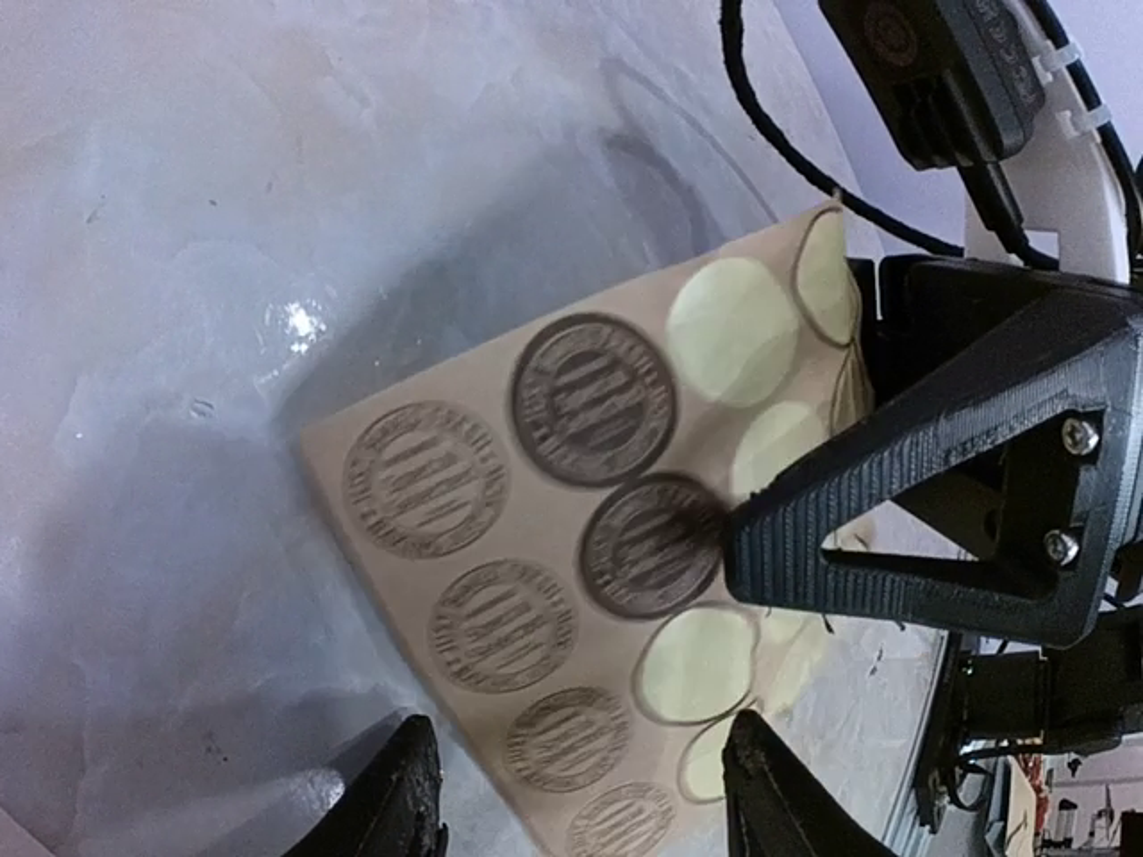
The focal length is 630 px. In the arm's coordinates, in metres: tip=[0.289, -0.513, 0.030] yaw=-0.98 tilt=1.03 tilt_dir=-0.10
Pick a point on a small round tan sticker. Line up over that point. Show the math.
Small round tan sticker: at (425, 474)
Where the gripper would land: (525, 730)
Offset right in the picture: about -0.024 m
Offset up in the picture: about 0.044 m
Picture right, in the arm's axes = (cos(yaw), sin(yaw)) = (cos(-0.98), sin(-0.98)) = (0.557, -0.830)
Picture up, in the arm's axes = (-sin(yaw), cos(yaw)) = (0.830, 0.557)
Move = offset right * picture right + offset up * picture up = -0.024 * (0.557, -0.830) + 0.044 * (0.830, 0.557) = (0.023, 0.044) m
New position = tip + move = (0.289, -0.513) + (0.023, 0.044) = (0.312, -0.469) m
Distance to move = sqrt(0.023^2 + 0.044^2) = 0.050 m
Lined up before moving (within 0.02 m)? 0.050 >= 0.02, so no
